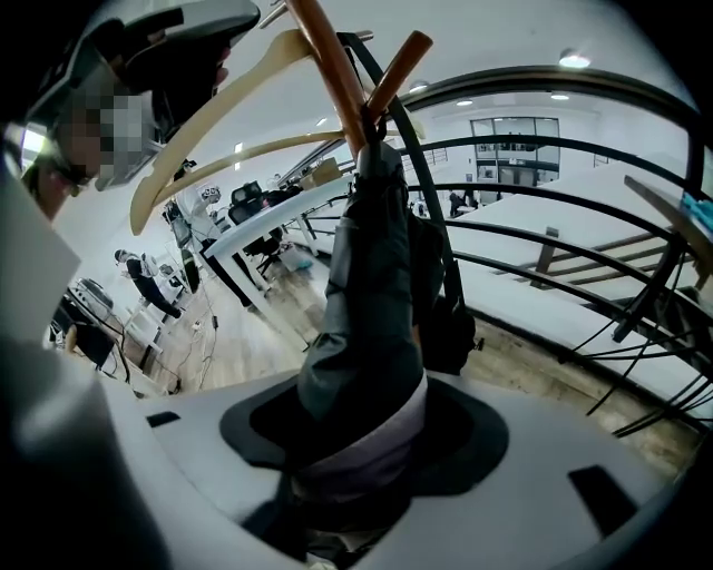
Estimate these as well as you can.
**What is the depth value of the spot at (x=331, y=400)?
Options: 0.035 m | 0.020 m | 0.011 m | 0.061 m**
0.061 m

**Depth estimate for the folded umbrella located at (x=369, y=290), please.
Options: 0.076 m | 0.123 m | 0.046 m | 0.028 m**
0.076 m

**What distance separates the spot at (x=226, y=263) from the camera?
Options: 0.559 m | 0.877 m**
0.559 m

